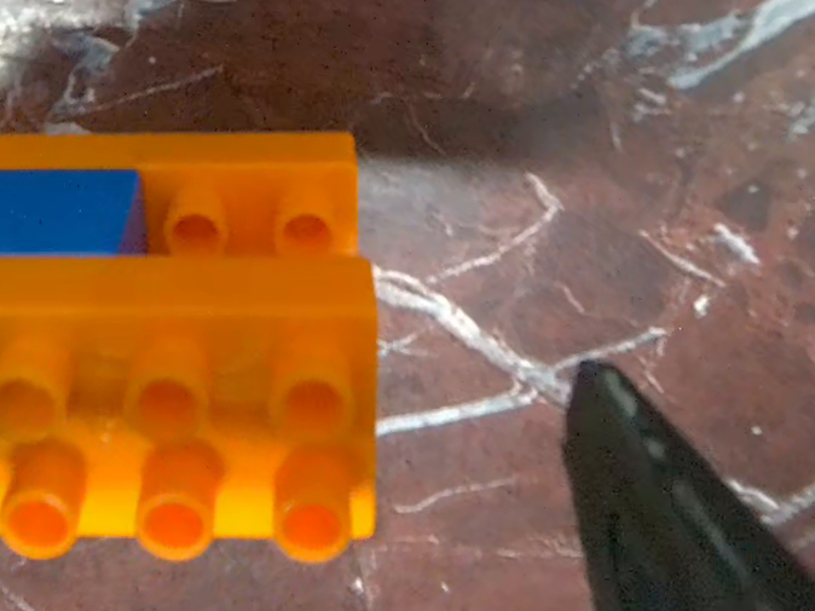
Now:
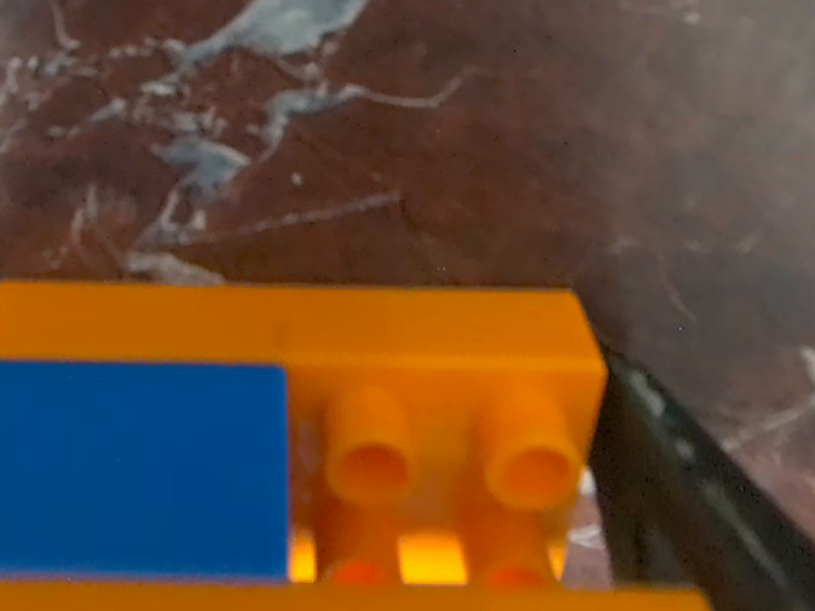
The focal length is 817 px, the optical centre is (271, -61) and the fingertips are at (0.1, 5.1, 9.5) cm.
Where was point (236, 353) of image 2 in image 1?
[106, 164]
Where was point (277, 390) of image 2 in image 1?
[132, 182]
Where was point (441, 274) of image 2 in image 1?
[260, 125]
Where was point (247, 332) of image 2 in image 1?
[116, 153]
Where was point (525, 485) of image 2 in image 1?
[299, 241]
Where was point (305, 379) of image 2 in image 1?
[152, 178]
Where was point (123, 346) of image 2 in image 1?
[33, 162]
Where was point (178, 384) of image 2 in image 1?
[63, 185]
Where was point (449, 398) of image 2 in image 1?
[250, 189]
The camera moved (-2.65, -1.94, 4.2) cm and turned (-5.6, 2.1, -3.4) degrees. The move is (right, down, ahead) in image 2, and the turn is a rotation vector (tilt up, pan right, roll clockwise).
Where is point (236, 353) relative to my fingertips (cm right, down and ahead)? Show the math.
Match in image 1: (106, 164)
Lens distortion: small
Corrected for the turn = (106, 164) rotated by (5.6, -2.1, 3.4) degrees = (68, 71)
Disparity in y = 71 - 353 = -282 px
Pixels from centre = 71 - (-61) = 132 px
Depth = (focal length · move down - pixels from centre · move ahead) / disparity = (817 · (-1.94) - 132 · 4.2) / (-282) = (-1584.98 - 554.4) / (-282) = -2139.38 / (-282) = 7.6 cm
Right of the camera ≈ -0.3 cm
Down from the camera ≈ 3.6 cm
Offset = (right, down, depth) - fingertips = (-0.3, 3.6, 7.6) - (0.1, 5.1, 9.5) = (-0.4, -1.5, -1.9) cm
Between the fingers? no
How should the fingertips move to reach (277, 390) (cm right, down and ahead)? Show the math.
Match in image 1: (132, 182)
Lens distortion: small
Corrected for the turn = (132, 182) rotated by (5.6, -2.1, 3.4) degrees = (93, 89)
Disparity in y = 89 - 390 = -301 px
Pixels from centre = 89 - (-61) = 150 px
Depth = (focal length · move down - pixels from centre · move ahead) / disparity = (817 · (-1.94) - 150 · 4.2) / (-301) = (-1584.98 - 630) / (-301) = -2214.98 / (-301) = 7.4 cm
Right of the camera ≈ 0.1 cm
Down from the camera ≈ 3.8 cm
Offset = (right, down, depth) - fingertips = (0.1, 3.8, 7.4) - (0.1, 5.1, 9.5) = (0.0, -1.3, -2.1) cm
Between the fingers? no
